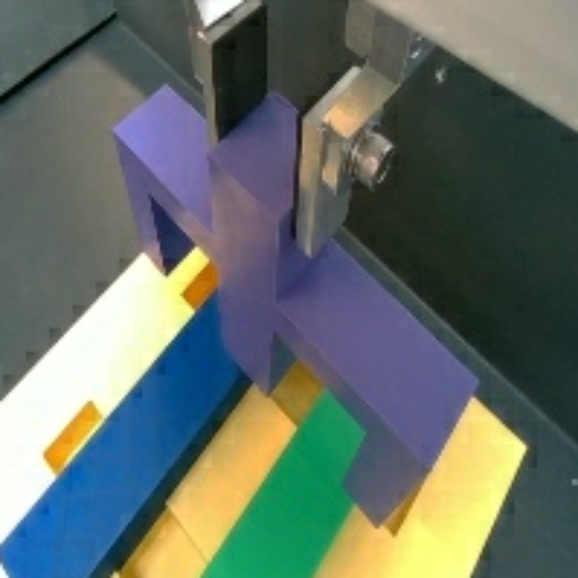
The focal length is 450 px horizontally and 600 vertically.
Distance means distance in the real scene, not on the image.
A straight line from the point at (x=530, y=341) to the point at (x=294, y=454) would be 186 mm long.
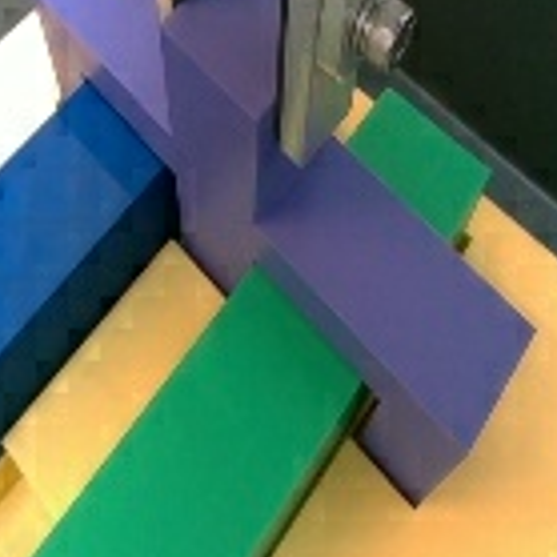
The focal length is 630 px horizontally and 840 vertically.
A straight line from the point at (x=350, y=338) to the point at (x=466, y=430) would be 30 mm long.
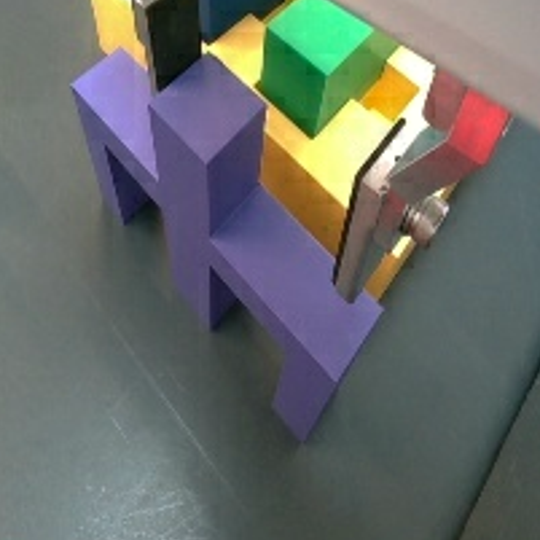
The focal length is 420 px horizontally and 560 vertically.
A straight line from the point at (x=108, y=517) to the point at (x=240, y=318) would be 95 mm long.
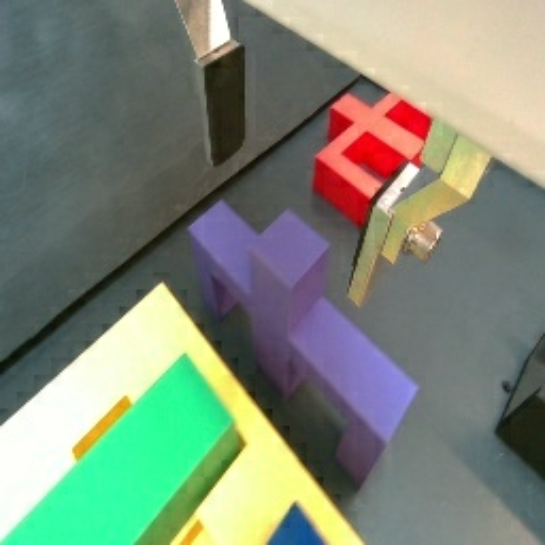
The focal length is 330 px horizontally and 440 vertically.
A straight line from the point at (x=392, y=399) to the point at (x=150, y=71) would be 281 mm long.
